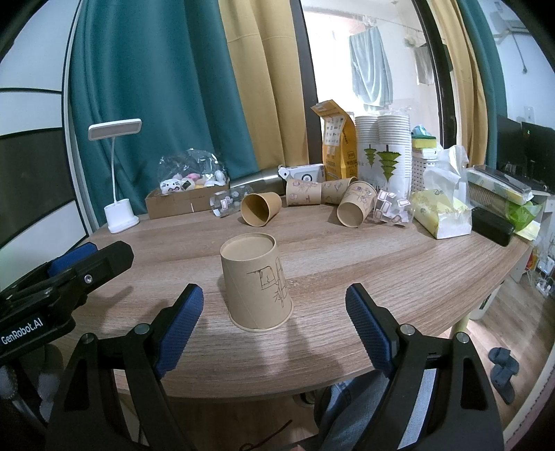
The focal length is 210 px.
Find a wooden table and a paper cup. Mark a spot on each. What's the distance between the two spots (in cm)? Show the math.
Wooden table: pixel (399, 263), depth ~ 26.4 cm
Paper cup: pixel (256, 281), depth ~ 18.2 cm
Offset in the image plane ~ 19.4 cm
Depth offset = 26.4 - 18.2 = 8.2 cm
Total distance = sqrt(offset in the image plane**2 + depth offset**2) = sqrt(19.4**2 + 8.2**2) = 21.1 cm
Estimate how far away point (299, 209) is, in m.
0.508
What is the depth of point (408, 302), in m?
0.198
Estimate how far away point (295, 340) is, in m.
0.185
